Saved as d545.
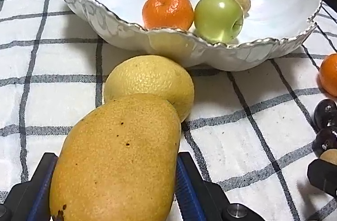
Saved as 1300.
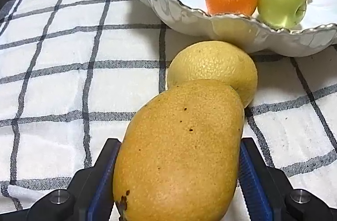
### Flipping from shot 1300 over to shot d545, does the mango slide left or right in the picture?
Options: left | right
left

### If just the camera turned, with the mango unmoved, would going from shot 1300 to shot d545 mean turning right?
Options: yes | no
yes

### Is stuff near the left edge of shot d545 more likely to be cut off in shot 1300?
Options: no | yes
no

